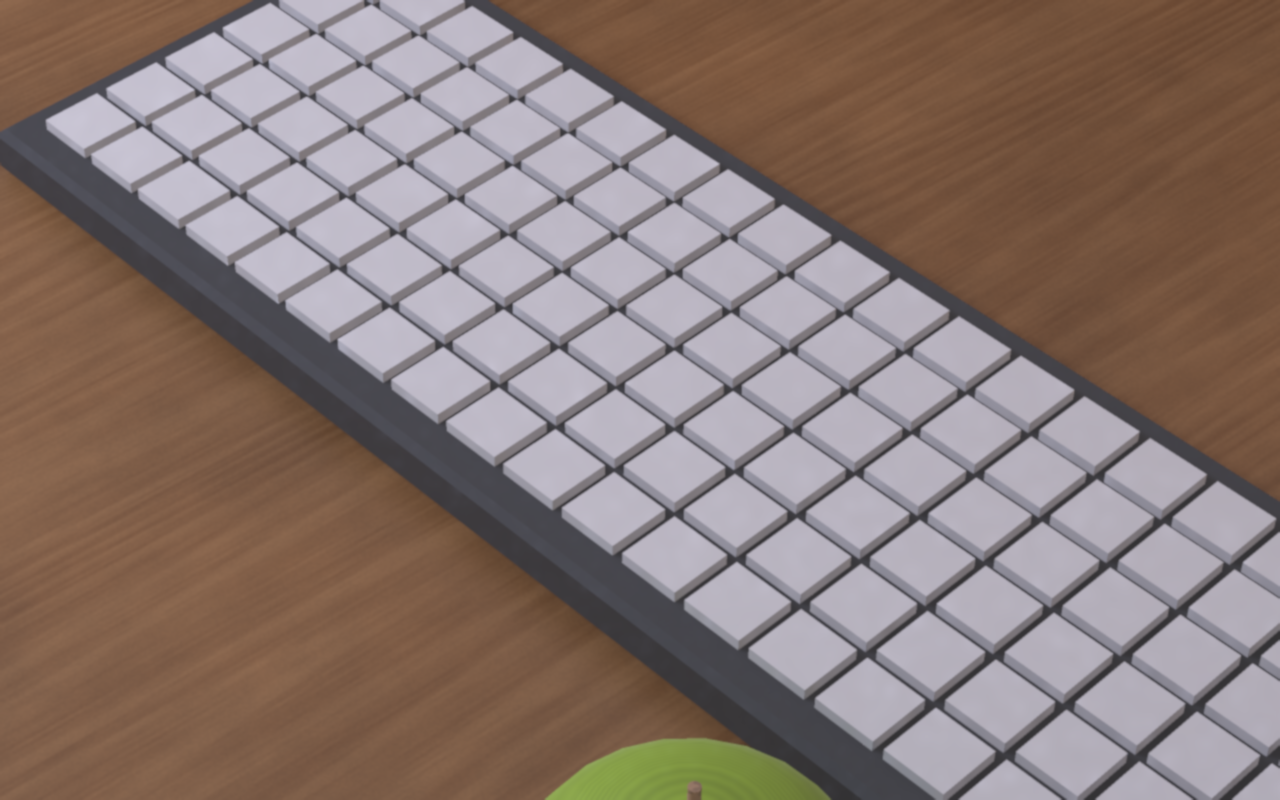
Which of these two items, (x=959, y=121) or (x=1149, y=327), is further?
(x=959, y=121)

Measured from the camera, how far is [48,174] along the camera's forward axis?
0.72 meters

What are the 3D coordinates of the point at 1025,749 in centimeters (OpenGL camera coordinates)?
(7.8, -7.1, -58.9)

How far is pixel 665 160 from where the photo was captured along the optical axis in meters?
0.72

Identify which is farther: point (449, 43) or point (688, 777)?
point (449, 43)

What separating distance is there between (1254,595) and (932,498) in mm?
73

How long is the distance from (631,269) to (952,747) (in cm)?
16.1

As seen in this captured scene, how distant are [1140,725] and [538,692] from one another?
127mm

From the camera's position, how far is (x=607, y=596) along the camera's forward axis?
62.3 cm

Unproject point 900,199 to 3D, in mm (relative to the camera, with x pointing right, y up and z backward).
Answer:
(67, 51, -742)

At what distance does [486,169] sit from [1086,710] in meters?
0.22

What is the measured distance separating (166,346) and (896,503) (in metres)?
0.18

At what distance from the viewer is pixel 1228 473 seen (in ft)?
2.14

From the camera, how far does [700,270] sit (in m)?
0.69

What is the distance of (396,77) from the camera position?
748 mm

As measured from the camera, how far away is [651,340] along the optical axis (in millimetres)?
677

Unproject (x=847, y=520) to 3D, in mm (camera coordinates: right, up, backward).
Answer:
(45, -26, -635)

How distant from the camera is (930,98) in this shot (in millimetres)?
773

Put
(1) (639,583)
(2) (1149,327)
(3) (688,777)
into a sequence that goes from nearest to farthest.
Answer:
1. (3) (688,777)
2. (1) (639,583)
3. (2) (1149,327)

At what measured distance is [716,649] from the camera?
611 millimetres

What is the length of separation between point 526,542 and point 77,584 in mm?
100

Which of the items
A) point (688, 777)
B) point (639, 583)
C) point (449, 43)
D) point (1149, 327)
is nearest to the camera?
point (688, 777)
